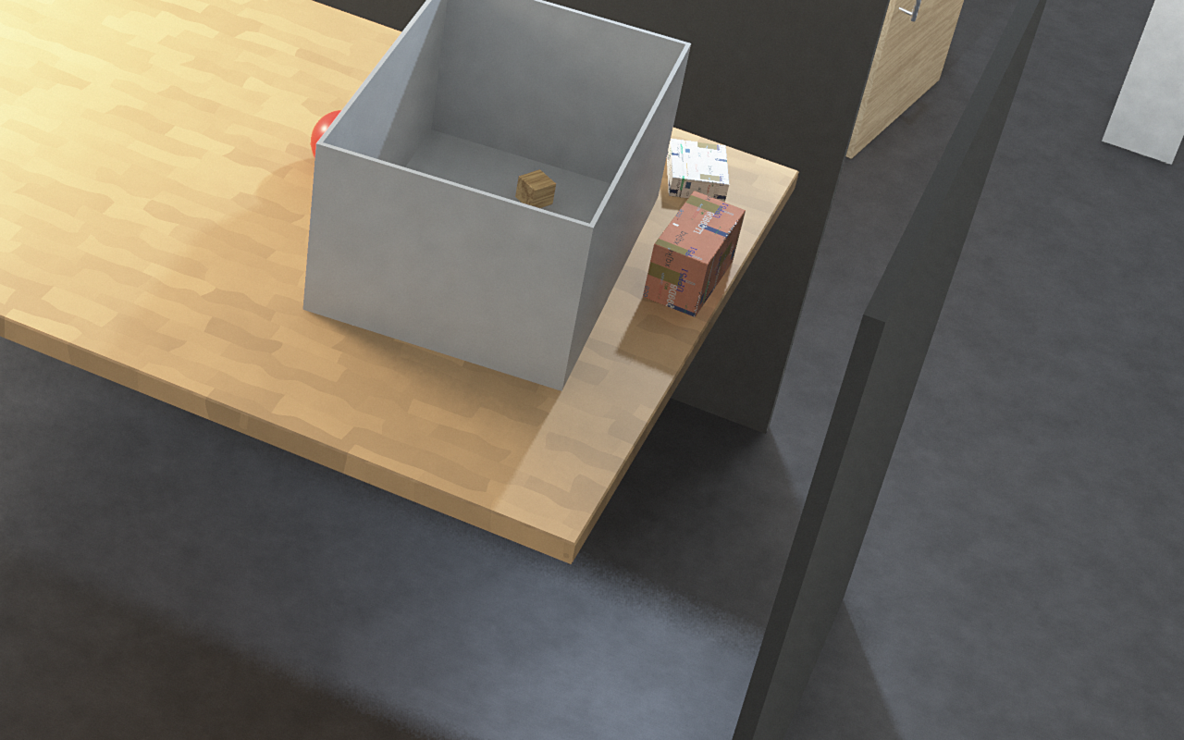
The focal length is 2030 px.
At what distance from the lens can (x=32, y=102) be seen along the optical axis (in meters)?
2.436

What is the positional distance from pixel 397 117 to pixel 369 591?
794 mm

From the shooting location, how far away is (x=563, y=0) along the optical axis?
292.1cm

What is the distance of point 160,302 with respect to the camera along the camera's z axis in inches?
86.26

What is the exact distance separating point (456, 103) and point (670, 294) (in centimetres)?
39.0

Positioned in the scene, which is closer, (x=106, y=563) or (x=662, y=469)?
(x=106, y=563)

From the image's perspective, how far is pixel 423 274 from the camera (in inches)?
84.29

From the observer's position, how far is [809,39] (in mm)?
2808

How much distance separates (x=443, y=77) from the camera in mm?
2465

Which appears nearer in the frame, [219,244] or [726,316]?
[219,244]

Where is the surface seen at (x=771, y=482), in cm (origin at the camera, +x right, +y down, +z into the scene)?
(28.0, 17.5, 315.4)

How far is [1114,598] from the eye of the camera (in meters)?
3.074

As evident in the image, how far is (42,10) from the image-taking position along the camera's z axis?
2591 millimetres

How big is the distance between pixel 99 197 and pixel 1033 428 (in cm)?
168.3

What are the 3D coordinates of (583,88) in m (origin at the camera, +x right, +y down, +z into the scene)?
(-0.010, -0.336, 2.418)

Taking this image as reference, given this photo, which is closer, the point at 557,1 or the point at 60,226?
the point at 60,226

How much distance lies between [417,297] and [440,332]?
4.8 cm

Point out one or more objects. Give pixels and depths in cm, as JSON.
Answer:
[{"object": "box", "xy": [693, 253], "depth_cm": 227.7}]
